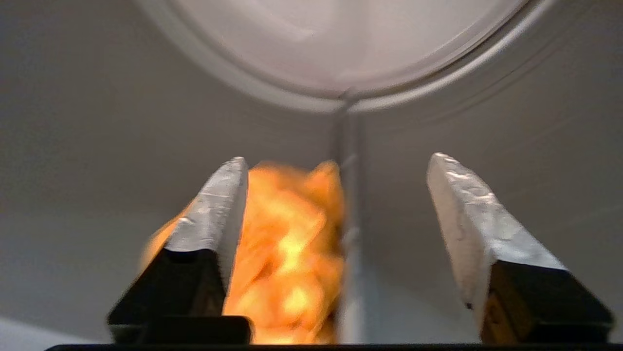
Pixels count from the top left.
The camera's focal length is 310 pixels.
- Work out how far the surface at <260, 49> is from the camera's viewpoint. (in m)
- 0.550 m
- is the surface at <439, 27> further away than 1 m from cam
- no
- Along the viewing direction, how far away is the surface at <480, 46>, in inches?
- 20.0 in
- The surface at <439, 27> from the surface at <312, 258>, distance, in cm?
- 44.1 cm
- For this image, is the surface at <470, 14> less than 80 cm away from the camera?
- yes
